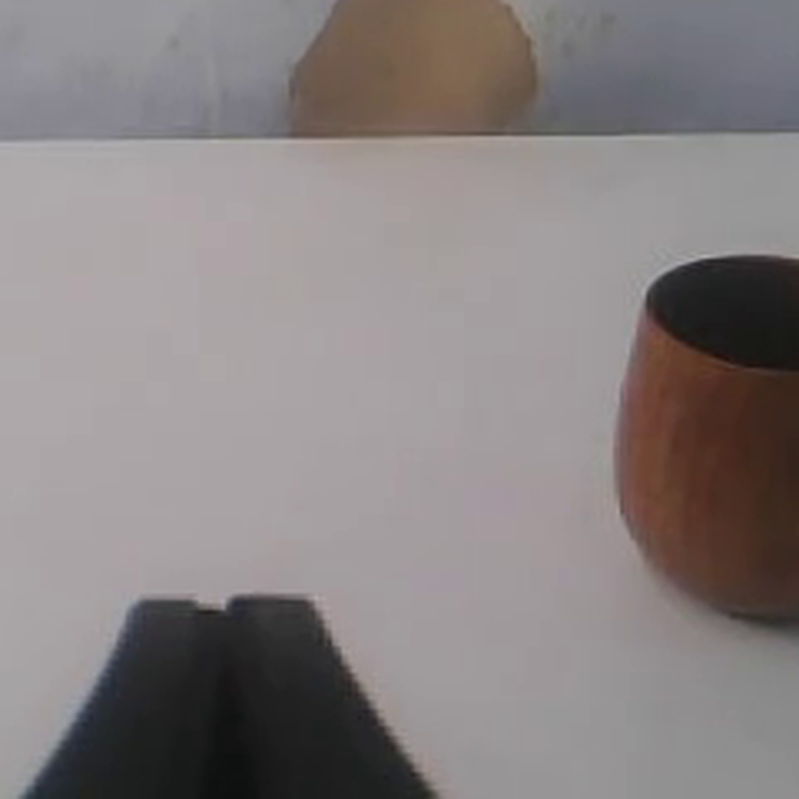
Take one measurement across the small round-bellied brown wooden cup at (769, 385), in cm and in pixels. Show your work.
Physical span ≈ 9.2 cm
Endpoints: (769, 256), (769, 618)
Span in pixels = 618 - 256 = 362 px
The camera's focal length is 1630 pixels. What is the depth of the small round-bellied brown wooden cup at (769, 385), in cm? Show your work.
Depth = focal length · physical span / span in pixels = 1630 · 9.2 / 362 = 41.4 cm
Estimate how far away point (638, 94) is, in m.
0.699
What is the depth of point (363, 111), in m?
0.708
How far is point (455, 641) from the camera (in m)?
0.414
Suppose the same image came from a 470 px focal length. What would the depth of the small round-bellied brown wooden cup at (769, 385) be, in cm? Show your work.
Depth = focal length · physical span / span in pixels = 470 · 9.2 / 362 = 11.9 cm
